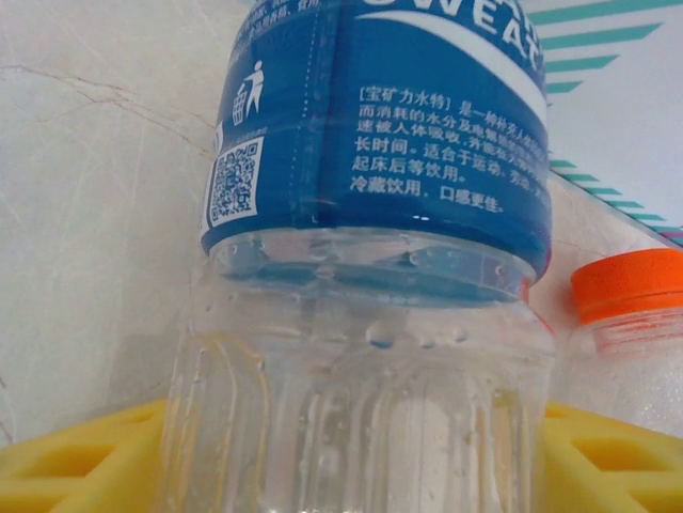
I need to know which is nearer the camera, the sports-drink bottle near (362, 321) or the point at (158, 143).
The sports-drink bottle near (362, 321) is closer.
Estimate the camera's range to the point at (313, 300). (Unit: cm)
About 6.3 cm.
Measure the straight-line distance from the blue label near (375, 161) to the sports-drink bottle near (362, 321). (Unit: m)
roughly 0.023 m
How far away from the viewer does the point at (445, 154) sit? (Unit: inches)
Roughly 2.5 in from the viewpoint.
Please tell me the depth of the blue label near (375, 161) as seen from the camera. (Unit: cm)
Approximately 6.1 cm.
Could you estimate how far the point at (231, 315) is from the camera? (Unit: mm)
Estimated at 66 mm.
